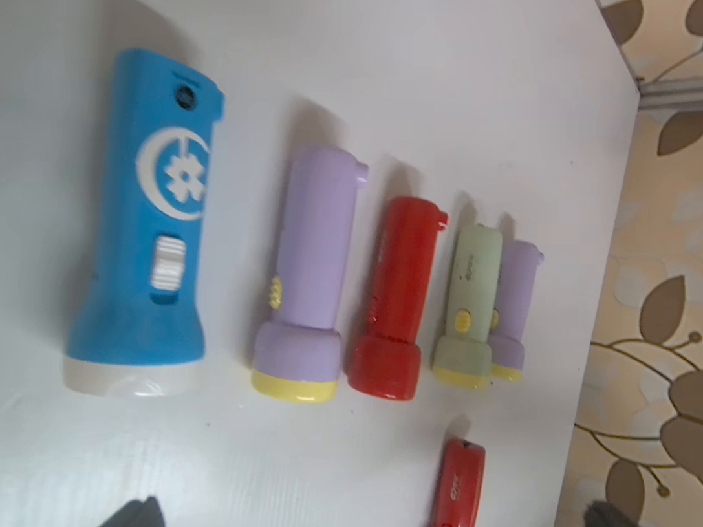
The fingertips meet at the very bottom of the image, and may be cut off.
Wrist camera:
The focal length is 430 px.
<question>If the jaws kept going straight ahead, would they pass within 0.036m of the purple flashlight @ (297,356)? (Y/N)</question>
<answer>N</answer>
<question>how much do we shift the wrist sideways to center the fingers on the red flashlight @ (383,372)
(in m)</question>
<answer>0.007m right</answer>
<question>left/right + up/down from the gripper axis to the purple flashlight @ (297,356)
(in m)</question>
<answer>0.036m left; 0.038m down</answer>
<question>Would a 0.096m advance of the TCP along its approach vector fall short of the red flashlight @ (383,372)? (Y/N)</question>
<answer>Y</answer>
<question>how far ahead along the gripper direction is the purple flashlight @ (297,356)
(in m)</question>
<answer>0.110m</answer>
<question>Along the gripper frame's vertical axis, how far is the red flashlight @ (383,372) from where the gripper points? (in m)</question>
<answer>0.081m down</answer>
